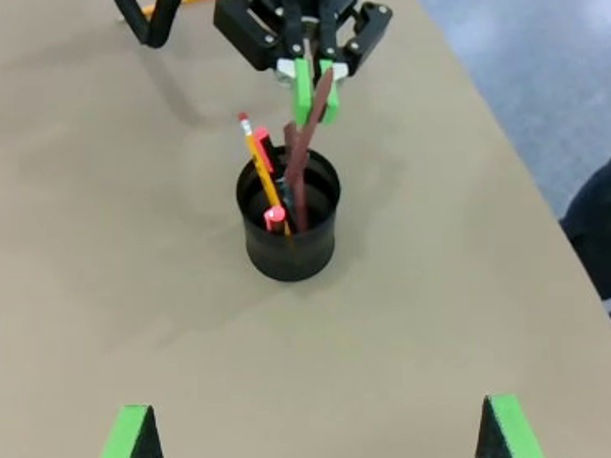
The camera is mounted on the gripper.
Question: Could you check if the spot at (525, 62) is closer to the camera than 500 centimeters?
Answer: Yes.

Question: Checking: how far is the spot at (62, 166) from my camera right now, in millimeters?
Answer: 598

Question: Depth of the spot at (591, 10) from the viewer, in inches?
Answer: 79.5

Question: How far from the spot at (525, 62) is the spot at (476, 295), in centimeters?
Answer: 160.1

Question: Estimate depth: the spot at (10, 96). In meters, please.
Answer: 0.641

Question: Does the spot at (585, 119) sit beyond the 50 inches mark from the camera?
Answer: Yes.

